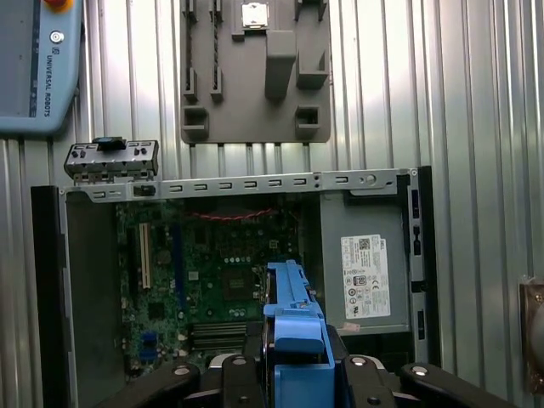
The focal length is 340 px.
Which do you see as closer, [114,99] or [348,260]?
[348,260]

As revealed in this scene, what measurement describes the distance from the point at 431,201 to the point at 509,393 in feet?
1.257

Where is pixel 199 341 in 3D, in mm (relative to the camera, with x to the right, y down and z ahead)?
(-97, 178, 448)

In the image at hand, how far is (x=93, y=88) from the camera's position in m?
0.469

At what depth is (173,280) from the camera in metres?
0.451

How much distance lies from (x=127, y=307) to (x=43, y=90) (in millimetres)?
304

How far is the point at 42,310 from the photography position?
11.56 inches

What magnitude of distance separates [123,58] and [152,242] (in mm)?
263

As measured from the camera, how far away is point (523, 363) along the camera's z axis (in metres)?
0.483

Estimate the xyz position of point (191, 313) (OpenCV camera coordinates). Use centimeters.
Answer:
(-10.8, 14.1, 45.2)

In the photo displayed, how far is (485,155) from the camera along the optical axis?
483 mm

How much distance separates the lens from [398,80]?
0.480m

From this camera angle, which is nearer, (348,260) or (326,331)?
(326,331)

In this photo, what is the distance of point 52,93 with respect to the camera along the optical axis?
431mm

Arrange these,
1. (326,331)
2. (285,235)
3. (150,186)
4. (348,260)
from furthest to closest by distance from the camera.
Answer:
1. (285,235)
2. (348,260)
3. (150,186)
4. (326,331)

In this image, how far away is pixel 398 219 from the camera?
1.036 feet

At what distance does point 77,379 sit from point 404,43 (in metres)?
0.568

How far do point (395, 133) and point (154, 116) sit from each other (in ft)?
1.127

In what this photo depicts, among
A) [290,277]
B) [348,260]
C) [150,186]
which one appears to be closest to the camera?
[290,277]

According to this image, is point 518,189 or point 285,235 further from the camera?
point 518,189

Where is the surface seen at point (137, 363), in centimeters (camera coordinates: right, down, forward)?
(-18.0, 20.7, 44.6)

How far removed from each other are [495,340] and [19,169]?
0.720m

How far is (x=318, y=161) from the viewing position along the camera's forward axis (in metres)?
0.475
